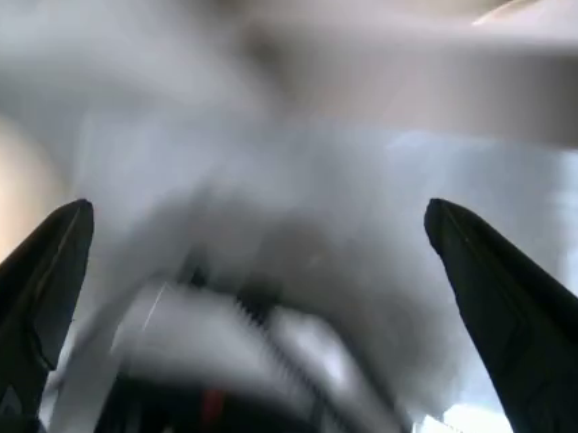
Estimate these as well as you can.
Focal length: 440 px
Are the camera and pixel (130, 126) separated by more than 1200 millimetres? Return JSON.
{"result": false}

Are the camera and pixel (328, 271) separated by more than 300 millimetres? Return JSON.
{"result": true}

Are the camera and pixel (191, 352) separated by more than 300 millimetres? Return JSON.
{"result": true}

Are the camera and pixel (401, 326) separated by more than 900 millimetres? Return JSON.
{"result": false}

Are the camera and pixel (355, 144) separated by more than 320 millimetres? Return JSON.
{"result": true}

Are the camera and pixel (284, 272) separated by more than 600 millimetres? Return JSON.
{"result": true}

